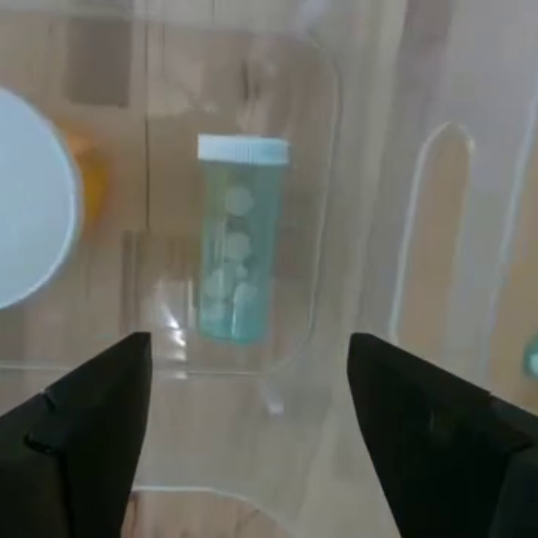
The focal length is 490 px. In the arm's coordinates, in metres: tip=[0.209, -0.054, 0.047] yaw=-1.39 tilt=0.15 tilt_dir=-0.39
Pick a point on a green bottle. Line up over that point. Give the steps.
Green bottle: at (233, 236)
Going straight down, the gripper lands at: (228, 282)
Error right in the image: about 0.002 m
Error up in the image: about 0.017 m
Image right, in the arm's axes = (cos(yaw), sin(yaw)) = (cos(-1.39), sin(-1.39)) = (0.180, -0.984)
Image up, in the arm's axes = (-sin(yaw), cos(yaw)) = (0.984, 0.180)
Move = error right * image right + error up * image up = 0.002 * (0.180, -0.984) + 0.017 * (0.984, 0.180) = (0.017, 0.001) m
Goal = tip + move = (0.209, -0.054) + (0.017, 0.001) = (0.226, -0.053) m
Length of the move = sqrt(0.017^2 + 0.001^2) = 0.017 m
Lined up before the move (within 0.02 m)? 0.017 < 0.02, so yes
